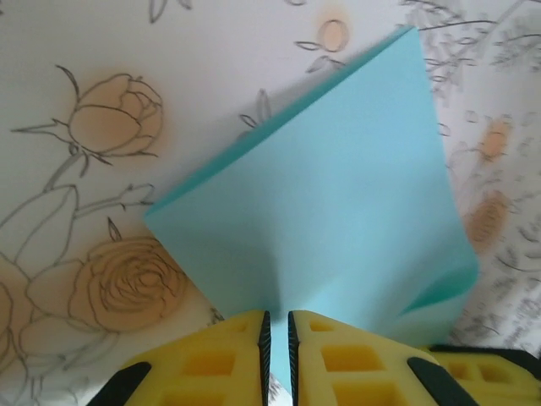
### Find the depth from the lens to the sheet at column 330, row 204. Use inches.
Approx. 4.1 in.

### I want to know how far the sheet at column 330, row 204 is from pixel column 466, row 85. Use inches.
Approx. 2.7 in.

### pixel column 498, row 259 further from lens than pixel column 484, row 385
Yes.

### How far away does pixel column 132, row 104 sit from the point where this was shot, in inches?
Approx. 2.8 in.

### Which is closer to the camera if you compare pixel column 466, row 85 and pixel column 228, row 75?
Pixel column 228, row 75.

